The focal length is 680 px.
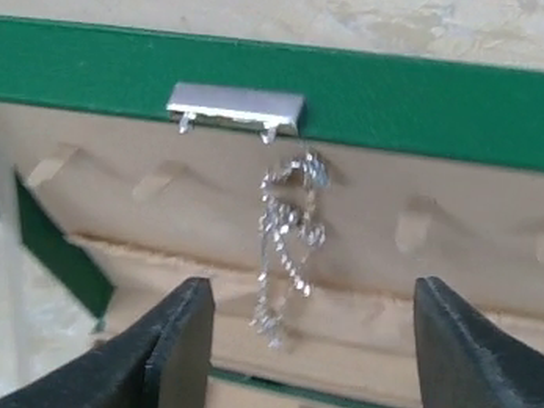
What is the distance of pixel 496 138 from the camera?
0.479 ft

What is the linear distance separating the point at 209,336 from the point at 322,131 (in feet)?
0.171

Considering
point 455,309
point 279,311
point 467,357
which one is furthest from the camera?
point 279,311

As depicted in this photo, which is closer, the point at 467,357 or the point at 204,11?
the point at 467,357

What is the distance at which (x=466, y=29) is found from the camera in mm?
398

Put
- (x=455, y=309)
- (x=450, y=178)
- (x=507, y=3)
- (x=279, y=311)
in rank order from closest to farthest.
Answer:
(x=455, y=309), (x=450, y=178), (x=279, y=311), (x=507, y=3)

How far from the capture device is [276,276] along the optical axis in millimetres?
266

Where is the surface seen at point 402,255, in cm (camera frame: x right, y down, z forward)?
(4.4, 1.7, 22.6)

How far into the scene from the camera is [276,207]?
221mm

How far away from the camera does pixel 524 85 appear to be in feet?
0.497

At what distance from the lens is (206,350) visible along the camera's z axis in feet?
0.441

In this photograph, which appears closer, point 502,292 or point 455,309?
point 455,309

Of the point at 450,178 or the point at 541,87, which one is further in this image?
the point at 450,178

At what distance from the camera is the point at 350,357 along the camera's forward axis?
29.6 cm

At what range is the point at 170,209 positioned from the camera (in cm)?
24.9

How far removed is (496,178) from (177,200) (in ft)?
0.370

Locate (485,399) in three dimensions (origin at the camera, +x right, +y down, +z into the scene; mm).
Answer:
(26, 24, 82)

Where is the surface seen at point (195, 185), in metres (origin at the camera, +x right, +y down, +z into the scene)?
(-0.025, -0.006, 0.229)

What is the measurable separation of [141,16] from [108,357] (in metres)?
0.393

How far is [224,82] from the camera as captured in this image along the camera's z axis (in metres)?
0.168

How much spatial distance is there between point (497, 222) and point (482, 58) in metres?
0.221

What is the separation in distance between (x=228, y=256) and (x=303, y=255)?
0.117 feet

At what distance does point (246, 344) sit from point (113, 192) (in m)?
0.101
